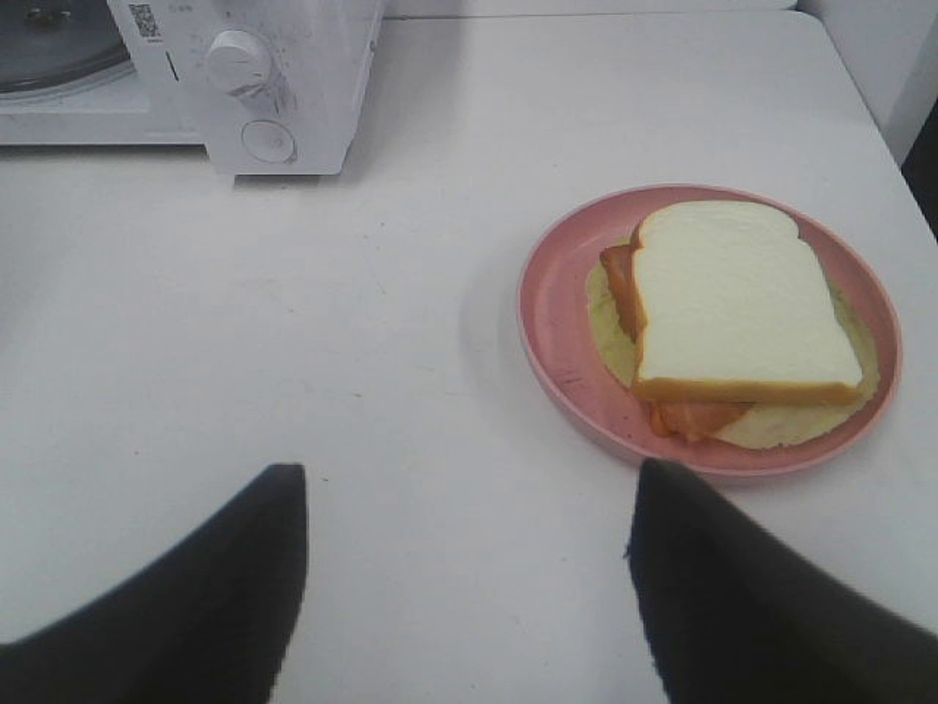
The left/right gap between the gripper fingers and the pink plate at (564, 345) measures 6.2 cm to the right.
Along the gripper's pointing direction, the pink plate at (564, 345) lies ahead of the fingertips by 29.4 cm.
